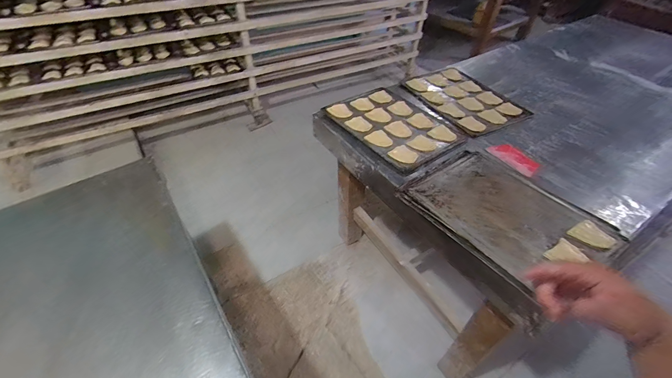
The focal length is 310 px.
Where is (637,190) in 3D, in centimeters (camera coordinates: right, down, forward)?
(96.1, 0.5, 100.3)

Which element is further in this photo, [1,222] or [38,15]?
[38,15]

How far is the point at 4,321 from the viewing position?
66.3 centimetres

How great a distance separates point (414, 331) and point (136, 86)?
2.24 m

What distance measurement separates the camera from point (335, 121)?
1.16 meters

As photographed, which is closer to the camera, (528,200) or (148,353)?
(148,353)

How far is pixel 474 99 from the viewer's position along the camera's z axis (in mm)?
1328

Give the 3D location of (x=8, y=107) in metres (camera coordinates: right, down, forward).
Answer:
(-1.816, -0.449, 1.743)

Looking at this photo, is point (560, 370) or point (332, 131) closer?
point (332, 131)

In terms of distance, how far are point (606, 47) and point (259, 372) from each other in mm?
2182

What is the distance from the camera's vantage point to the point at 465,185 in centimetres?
92.9

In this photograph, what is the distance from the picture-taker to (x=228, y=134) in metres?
2.62

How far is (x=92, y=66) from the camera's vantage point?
5.960ft

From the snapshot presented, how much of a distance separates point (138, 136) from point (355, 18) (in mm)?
1951

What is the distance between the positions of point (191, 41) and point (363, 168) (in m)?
1.59

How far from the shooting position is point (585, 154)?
1.06 metres

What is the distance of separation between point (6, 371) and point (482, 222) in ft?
3.48

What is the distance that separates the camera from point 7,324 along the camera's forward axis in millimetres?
657

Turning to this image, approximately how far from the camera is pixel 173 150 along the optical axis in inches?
97.50

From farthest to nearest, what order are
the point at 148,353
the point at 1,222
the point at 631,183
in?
the point at 631,183, the point at 1,222, the point at 148,353

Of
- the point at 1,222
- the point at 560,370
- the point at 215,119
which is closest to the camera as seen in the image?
the point at 1,222

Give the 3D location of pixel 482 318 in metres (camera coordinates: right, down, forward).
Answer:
(0.442, 0.390, 0.952)

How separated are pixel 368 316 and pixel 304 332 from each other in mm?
342
